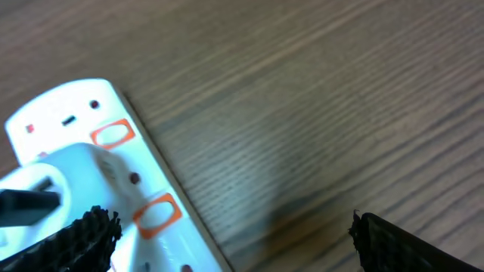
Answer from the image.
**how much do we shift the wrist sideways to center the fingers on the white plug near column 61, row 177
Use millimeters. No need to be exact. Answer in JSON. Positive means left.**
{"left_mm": 72}

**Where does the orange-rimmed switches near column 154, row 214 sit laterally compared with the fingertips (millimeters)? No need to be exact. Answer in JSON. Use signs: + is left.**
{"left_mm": 44}

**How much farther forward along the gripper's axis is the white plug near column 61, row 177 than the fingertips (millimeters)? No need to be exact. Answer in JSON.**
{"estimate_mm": 11}

